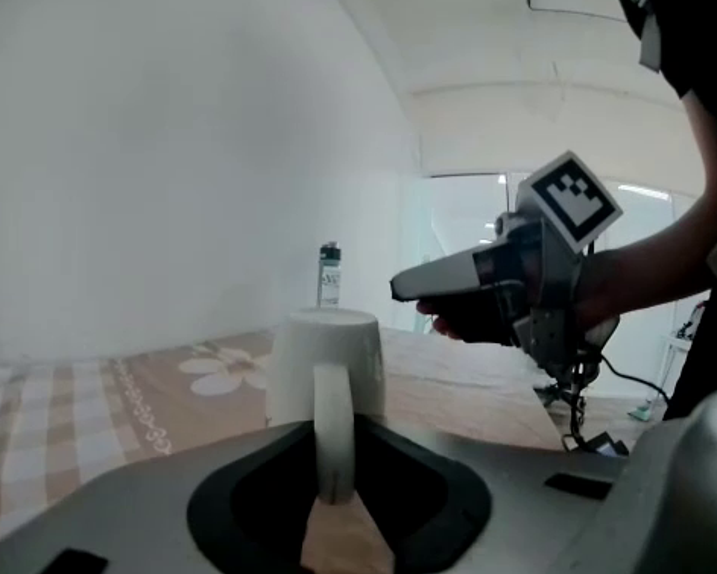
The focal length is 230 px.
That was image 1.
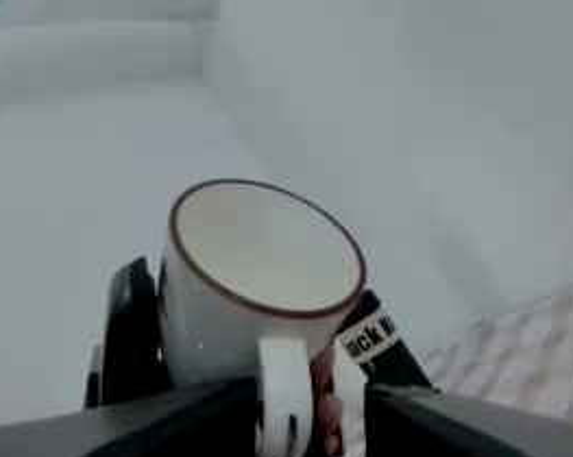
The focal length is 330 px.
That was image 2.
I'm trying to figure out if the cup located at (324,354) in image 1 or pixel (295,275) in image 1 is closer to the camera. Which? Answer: The cup located at (324,354) in image 1
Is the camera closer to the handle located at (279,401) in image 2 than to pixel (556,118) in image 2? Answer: Yes
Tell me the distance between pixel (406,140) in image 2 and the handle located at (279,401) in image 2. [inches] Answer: Approximately 22 inches
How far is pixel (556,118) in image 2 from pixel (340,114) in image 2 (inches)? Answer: Approximately 16 inches
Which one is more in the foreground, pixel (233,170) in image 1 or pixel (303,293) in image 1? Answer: Pixel (233,170) in image 1
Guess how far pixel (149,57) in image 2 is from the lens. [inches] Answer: Approximately 38 inches
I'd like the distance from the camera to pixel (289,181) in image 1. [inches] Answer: Approximately 25 inches
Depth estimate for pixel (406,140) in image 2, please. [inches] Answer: Approximately 22 inches
